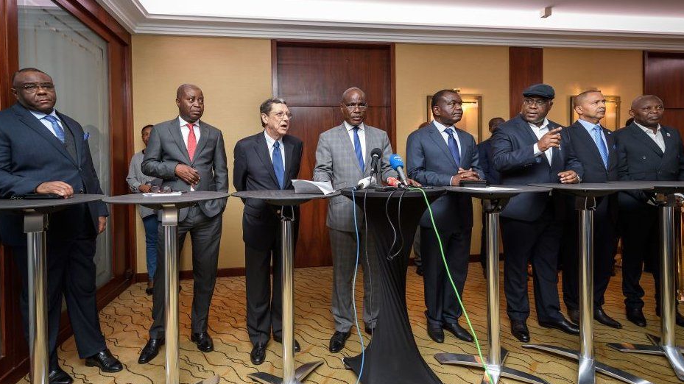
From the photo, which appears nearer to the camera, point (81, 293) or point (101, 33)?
point (81, 293)

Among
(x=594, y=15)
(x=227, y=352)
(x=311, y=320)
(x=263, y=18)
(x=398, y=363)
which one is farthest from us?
(x=594, y=15)

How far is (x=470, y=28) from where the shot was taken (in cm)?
494

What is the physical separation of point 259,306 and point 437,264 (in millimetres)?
1236

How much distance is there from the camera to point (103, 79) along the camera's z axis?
3998mm

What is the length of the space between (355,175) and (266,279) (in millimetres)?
901

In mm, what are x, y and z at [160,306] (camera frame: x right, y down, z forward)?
(-1173, 738, 2667)

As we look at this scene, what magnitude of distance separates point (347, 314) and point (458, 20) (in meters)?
4.02

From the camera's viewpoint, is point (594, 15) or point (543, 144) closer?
point (543, 144)

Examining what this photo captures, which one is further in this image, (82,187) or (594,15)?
(594,15)

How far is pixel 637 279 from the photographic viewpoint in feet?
10.7

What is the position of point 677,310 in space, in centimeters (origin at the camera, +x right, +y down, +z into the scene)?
(273, 97, 341)

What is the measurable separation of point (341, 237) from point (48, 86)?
6.31 feet

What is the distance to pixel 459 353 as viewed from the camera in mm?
2637

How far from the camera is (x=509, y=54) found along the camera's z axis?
5.35 m

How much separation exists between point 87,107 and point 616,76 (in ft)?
20.7

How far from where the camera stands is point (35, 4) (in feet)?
9.27

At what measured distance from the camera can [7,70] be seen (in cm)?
239

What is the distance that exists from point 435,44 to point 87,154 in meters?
4.16

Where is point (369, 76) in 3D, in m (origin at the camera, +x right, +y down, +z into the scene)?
(0.35, -1.46, 5.22)

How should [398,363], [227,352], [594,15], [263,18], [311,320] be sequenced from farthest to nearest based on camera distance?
[594,15] > [263,18] > [311,320] > [227,352] > [398,363]

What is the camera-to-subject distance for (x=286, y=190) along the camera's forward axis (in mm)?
2331

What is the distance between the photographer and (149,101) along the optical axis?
15.2 ft
